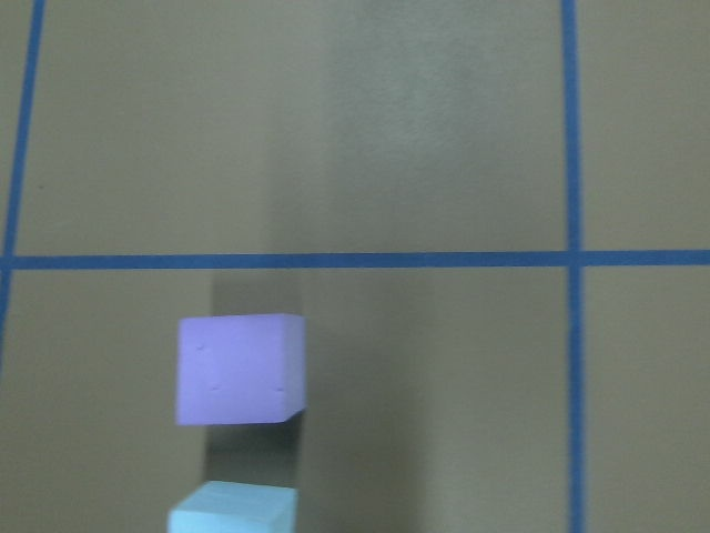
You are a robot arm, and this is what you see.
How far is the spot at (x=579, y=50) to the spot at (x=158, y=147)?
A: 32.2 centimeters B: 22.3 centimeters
A

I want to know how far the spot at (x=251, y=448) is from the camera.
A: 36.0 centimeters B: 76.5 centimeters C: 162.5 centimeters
A

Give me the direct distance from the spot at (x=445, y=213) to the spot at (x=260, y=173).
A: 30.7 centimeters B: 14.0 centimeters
B

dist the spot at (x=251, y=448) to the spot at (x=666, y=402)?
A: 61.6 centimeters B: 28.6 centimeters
B

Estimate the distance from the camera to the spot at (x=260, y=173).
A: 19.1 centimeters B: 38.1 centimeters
B

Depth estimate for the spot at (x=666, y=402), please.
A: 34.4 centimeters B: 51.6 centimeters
A

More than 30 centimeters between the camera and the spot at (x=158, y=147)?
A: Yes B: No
A

